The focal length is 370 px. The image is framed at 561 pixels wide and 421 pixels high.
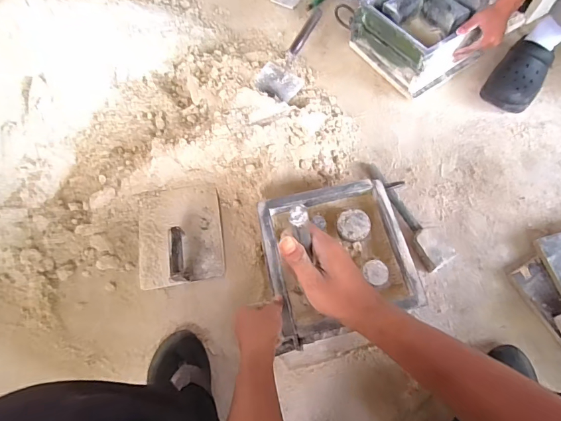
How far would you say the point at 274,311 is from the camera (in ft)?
1.745

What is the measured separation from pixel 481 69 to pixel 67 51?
949mm

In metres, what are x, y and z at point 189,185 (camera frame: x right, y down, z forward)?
(-0.196, -0.056, 0.822)

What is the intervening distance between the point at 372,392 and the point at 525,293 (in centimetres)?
34.7

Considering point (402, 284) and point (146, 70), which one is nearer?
point (402, 284)

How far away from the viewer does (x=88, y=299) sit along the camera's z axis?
0.745m

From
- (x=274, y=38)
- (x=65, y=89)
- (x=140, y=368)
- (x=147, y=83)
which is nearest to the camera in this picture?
(x=140, y=368)

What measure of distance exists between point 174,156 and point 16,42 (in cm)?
35.0

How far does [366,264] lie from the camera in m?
0.627

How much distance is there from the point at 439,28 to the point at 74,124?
870mm

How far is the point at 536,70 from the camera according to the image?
788 mm

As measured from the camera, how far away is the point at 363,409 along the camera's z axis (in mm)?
653

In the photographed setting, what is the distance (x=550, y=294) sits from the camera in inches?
26.96

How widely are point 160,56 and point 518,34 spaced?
3.098 feet

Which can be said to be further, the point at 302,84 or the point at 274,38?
the point at 274,38

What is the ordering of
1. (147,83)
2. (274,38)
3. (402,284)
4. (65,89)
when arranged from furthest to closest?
(274,38) → (147,83) → (65,89) → (402,284)

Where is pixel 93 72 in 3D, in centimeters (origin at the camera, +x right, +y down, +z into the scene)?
(-40.0, -29.8, 81.2)

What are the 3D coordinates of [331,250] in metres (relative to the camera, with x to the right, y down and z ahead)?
(0.055, 0.042, 0.390)

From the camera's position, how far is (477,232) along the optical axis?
2.478 feet

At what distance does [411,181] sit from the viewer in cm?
81.3

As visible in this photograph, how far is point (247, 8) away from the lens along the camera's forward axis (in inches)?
41.97

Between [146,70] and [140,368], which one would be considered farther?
[146,70]

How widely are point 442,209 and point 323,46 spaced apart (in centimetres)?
52.8
